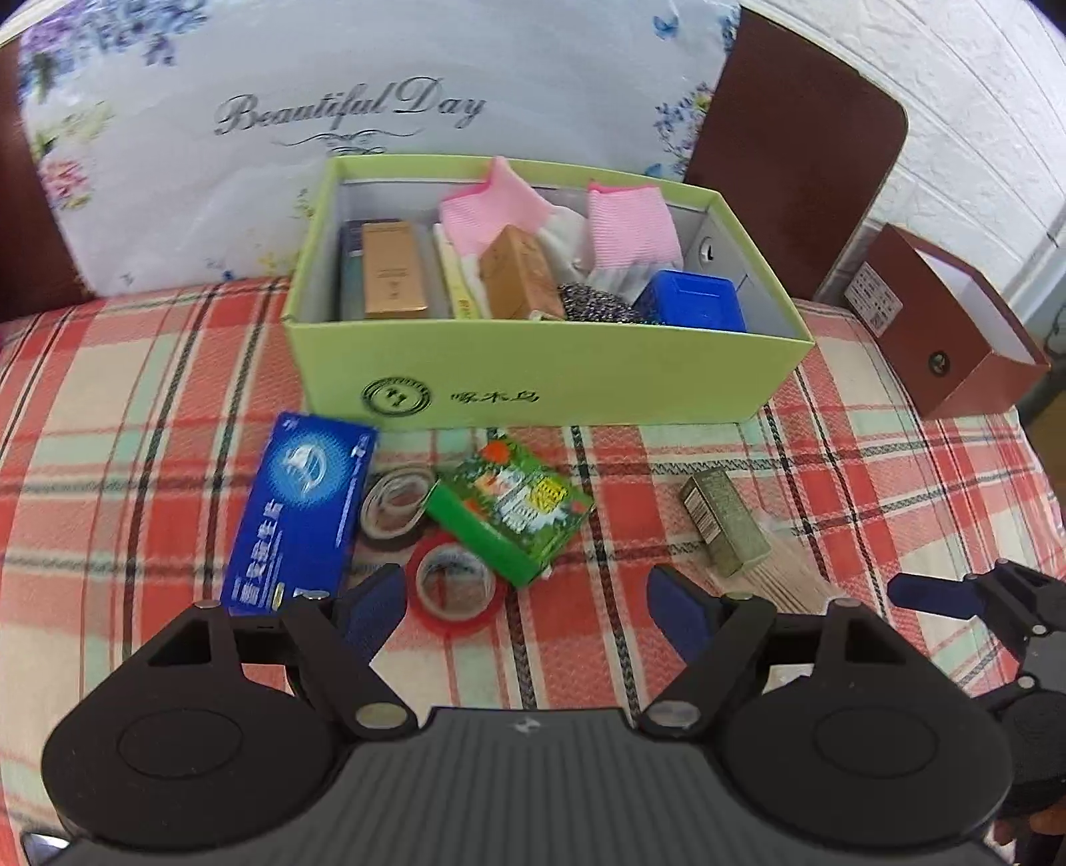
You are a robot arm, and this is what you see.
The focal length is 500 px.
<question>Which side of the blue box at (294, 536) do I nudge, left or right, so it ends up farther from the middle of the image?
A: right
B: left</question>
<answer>A</answer>
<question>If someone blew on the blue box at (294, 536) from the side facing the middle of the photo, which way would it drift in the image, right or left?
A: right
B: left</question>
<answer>B</answer>
